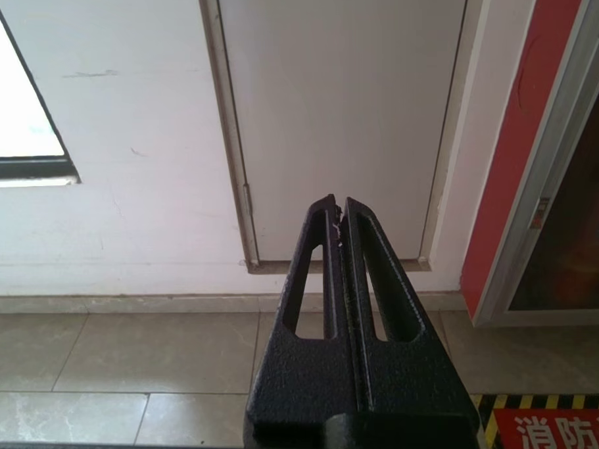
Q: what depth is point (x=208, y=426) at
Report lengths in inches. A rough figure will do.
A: About 46 inches.
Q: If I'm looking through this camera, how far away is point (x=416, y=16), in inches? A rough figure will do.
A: About 35 inches.
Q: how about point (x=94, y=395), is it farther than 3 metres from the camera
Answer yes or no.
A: No.
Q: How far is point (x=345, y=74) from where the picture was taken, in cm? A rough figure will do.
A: About 96 centimetres.
